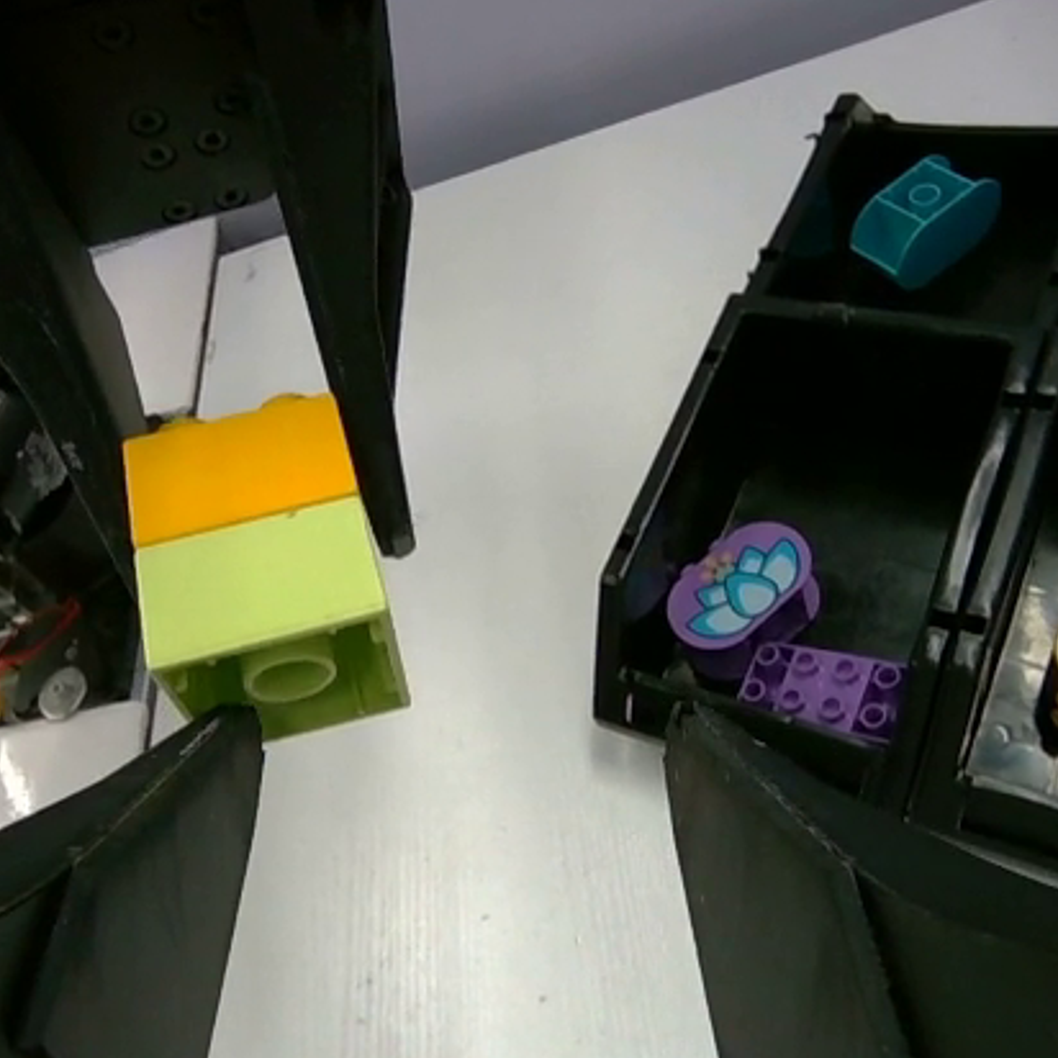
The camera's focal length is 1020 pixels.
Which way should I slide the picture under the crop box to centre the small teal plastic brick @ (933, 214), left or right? left
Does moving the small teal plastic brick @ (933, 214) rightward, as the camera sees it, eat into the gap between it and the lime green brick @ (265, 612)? no
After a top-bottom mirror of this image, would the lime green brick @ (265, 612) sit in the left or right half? left
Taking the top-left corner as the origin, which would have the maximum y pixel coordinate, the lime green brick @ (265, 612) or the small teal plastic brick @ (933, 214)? the lime green brick
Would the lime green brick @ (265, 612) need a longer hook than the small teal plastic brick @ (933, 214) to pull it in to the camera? no
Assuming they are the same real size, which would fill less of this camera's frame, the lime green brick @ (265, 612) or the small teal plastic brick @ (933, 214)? the small teal plastic brick
